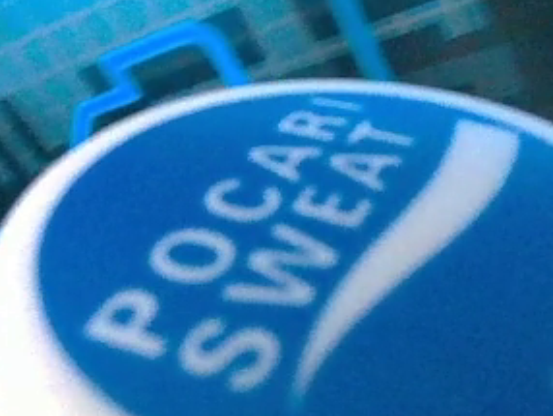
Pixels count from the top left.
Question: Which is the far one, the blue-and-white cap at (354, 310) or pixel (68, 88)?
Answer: Pixel (68, 88)

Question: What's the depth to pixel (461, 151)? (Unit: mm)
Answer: 73 mm

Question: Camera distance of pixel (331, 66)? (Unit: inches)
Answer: 24.3 in

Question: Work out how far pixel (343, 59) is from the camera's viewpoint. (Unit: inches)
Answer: 24.0 in

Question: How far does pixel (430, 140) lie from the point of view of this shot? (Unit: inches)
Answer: 3.0 in

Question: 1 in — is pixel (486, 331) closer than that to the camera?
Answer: No

